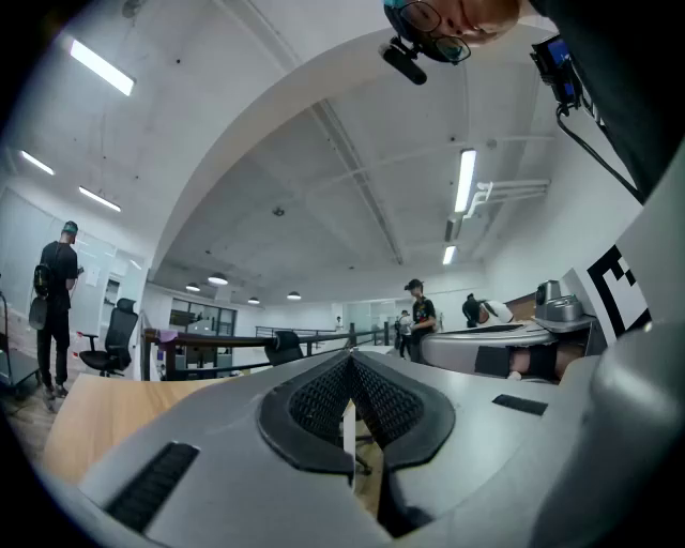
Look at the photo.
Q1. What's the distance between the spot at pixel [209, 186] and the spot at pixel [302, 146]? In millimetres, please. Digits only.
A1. 1540

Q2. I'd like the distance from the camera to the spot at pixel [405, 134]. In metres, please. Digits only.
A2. 1.698

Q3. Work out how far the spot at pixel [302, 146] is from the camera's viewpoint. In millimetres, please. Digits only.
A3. 1962

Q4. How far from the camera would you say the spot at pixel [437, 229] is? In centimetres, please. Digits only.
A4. 373.8

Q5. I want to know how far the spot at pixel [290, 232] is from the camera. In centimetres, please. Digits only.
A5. 388.9

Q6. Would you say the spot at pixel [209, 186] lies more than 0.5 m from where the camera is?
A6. yes

